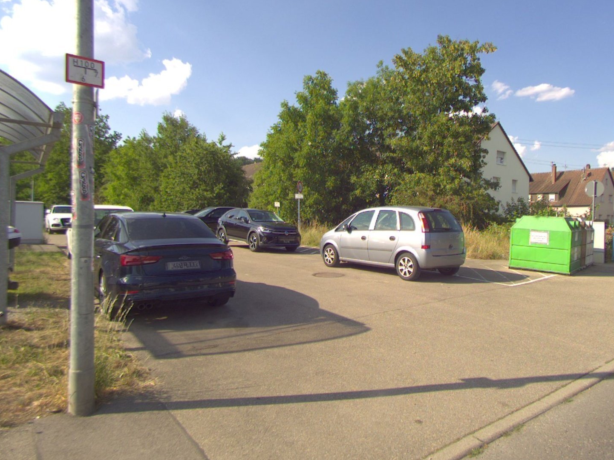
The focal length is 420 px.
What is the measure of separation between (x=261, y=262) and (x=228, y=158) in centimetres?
3295

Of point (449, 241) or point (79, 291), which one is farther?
point (449, 241)

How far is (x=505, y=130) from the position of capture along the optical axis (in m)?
42.0

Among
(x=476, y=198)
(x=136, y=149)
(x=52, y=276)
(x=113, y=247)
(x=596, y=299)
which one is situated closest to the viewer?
(x=113, y=247)

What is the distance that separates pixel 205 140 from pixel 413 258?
138ft

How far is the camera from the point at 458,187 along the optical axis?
23049mm

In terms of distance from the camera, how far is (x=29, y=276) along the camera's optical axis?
8.74 meters

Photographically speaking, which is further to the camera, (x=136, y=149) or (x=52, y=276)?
(x=136, y=149)

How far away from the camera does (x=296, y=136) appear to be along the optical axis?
27287 millimetres

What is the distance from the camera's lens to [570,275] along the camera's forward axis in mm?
10245

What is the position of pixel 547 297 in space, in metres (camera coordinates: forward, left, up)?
(7.42, -4.31, -1.17)

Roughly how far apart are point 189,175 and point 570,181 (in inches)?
2163

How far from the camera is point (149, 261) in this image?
212 inches

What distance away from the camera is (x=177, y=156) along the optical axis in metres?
43.7

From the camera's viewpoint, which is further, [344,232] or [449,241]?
[344,232]

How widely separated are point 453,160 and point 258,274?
16.7m

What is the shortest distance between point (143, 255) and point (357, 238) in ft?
19.7

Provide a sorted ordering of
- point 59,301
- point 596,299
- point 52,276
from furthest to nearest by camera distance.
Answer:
point 52,276 > point 596,299 > point 59,301

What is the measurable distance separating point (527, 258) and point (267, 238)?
26.3 ft

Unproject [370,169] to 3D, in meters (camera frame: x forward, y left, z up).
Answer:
(27.94, -4.22, 3.87)

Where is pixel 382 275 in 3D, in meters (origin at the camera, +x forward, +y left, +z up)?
(9.49, -1.71, -0.98)

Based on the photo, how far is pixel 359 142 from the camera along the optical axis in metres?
29.9

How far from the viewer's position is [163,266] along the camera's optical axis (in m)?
5.49
